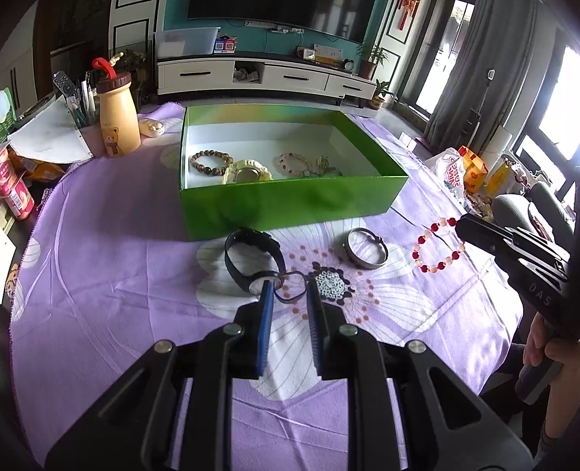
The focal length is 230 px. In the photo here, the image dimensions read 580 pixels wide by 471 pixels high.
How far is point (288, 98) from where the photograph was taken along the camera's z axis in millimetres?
1763

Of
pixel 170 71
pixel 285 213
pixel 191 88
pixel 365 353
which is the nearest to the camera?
pixel 365 353

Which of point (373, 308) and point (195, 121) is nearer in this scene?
point (373, 308)

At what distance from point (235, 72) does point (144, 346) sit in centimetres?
193.2

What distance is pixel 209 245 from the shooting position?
231mm

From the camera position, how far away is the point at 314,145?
405 millimetres

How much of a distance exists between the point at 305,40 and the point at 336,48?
0.339 meters

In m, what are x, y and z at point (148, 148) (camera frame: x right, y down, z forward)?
(-0.245, -0.150, 0.317)

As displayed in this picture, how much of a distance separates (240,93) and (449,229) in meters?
1.847

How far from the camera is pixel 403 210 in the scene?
344 millimetres

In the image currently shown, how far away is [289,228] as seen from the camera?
0.882ft

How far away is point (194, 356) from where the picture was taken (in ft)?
0.220

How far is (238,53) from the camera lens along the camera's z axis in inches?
53.51

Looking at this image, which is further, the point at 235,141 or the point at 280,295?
the point at 235,141

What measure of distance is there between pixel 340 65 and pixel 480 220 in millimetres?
2364

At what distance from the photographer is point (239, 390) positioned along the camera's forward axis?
0.151 m

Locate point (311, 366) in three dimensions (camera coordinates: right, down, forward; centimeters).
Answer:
(1.9, 11.6, 17.6)

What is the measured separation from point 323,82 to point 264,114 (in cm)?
182.9

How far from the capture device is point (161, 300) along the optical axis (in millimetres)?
182

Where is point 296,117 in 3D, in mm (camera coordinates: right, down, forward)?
(11, -209, 363)

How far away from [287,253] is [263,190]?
0.077 metres

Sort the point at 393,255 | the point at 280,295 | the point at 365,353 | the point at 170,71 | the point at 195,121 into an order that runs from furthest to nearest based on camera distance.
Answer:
the point at 170,71, the point at 195,121, the point at 393,255, the point at 280,295, the point at 365,353

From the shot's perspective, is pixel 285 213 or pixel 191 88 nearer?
pixel 285 213
